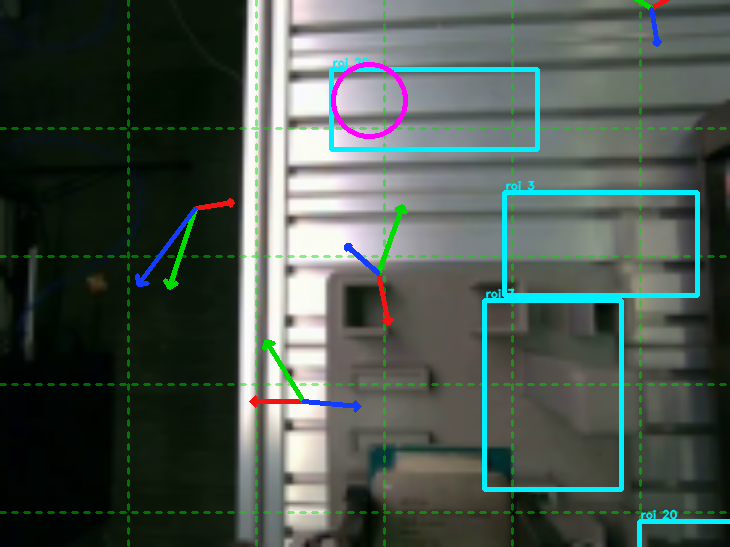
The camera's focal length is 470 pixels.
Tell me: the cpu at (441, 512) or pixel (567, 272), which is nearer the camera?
The cpu at (441, 512)
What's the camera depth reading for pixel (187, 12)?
51.6 in
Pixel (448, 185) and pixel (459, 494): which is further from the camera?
Pixel (448, 185)
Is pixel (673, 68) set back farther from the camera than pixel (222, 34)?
Nope
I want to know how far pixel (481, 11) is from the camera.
14.6 in
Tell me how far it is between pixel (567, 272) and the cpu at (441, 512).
10.2 in
